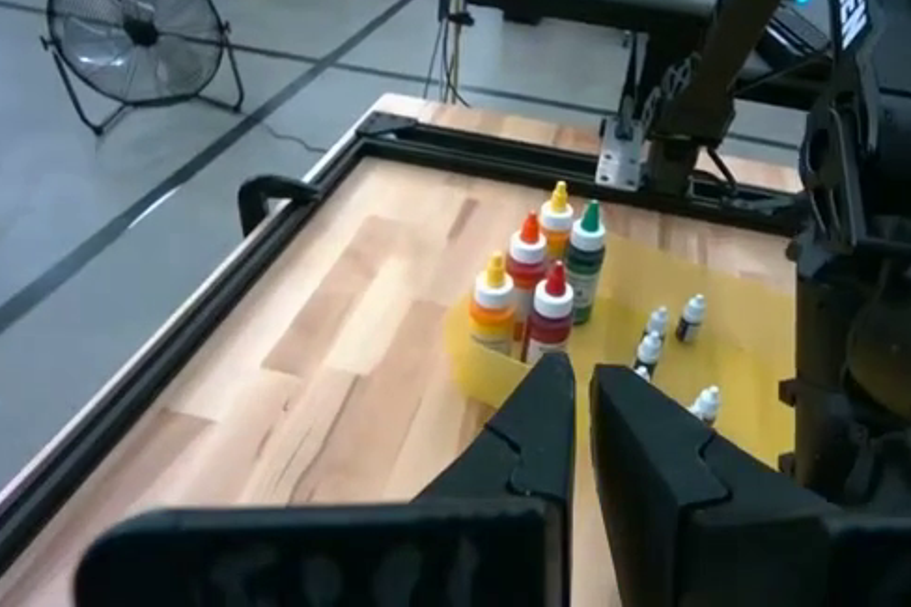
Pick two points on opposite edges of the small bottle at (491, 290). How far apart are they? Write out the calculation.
Physical size ≈ 6.9 cm
Endpoints: (491, 256), (491, 348)
Size in pixels = 348 - 256 = 92 px
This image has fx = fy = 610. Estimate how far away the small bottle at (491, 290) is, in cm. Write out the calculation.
Depth = focal length · physical size / size in pixels = 610 · 6.9 / 92 = 45.8 cm
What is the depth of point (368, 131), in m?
0.746
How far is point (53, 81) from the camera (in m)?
2.586
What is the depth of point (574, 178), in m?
0.725
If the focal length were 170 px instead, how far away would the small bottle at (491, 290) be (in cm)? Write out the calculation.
Depth = focal length · physical size / size in pixels = 170 · 6.9 / 92 = 12.8 cm
